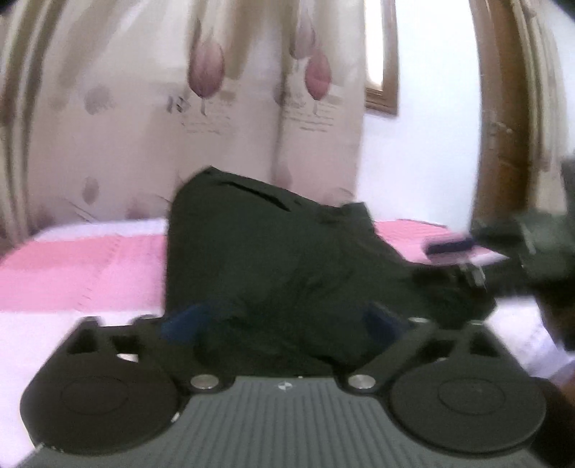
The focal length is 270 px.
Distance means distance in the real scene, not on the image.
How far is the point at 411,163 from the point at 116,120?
88.6 cm

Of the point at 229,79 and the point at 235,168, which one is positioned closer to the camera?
the point at 229,79

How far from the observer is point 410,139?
30.15 inches

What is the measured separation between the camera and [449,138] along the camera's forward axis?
0.797m

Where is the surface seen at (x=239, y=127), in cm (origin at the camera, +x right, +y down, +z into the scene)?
(-10.1, -27.8, 59.2)

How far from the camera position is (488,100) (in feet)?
2.524

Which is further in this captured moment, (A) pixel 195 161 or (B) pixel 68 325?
(A) pixel 195 161

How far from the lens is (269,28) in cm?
48.9

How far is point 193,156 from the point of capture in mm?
587

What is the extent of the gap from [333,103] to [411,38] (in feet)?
1.549

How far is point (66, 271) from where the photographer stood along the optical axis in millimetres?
333

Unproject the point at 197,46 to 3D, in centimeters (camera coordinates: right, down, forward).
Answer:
(-18.8, -43.7, 45.5)

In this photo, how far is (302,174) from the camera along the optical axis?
2.202ft

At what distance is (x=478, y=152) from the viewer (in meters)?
0.845

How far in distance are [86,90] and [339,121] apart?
65.8 centimetres

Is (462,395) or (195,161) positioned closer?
(462,395)

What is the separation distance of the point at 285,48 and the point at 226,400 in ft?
2.276

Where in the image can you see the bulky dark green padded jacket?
(288, 259)
